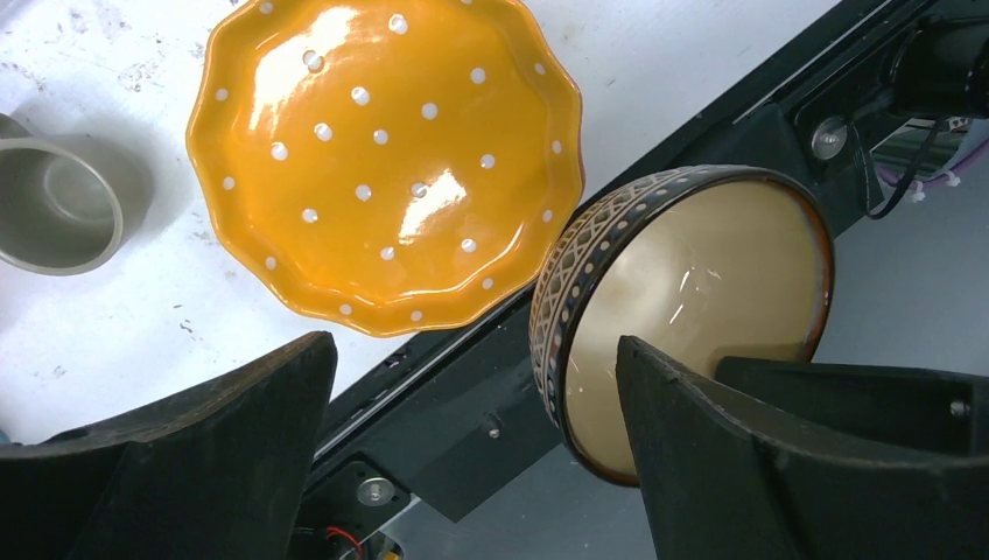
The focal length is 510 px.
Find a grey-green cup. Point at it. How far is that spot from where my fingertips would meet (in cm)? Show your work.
Where the fingertips would meet: pixel (474, 343), depth ≈ 14.9 cm
Grey-green cup: pixel (74, 204), depth ≈ 27.9 cm
Ahead = object depth − fingertip depth = 27.9 − 14.9 = 13.0 cm
Right of the fingertips ≈ -22.9 cm
Down from the fingertips ≈ -6.3 cm
Total distance = √(ahead² + right² + down²) = √(13.0² + (-22.9)² + (-6.3)²) = 27.1 cm
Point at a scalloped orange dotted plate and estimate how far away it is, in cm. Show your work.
Pixel: (383, 139)
Edges: (196, 168), (581, 168)
Size in the image = 581 − 196 = 385 px
Actual size ≈ 19.5 cm
Depth = focal length × actual size ÷ size in the image = 510 × 19.5 ÷ 385 = 25.8 cm
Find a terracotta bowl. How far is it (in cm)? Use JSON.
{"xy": [692, 263], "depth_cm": 19.4}
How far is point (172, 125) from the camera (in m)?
0.282
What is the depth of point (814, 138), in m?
0.374
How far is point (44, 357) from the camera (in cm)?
31.7
